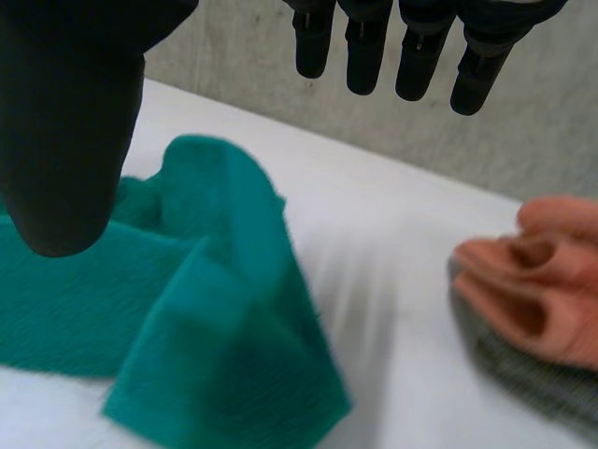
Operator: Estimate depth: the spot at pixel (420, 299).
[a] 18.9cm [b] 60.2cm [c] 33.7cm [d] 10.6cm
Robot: c
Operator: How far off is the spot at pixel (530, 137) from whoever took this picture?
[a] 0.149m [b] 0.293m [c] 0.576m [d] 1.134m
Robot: c
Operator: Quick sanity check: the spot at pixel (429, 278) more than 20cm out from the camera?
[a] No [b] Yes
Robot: b
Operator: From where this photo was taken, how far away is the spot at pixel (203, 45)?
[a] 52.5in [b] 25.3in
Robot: b
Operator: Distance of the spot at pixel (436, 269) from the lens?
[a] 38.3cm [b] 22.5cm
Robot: a
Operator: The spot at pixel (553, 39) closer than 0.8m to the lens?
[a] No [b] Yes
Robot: b
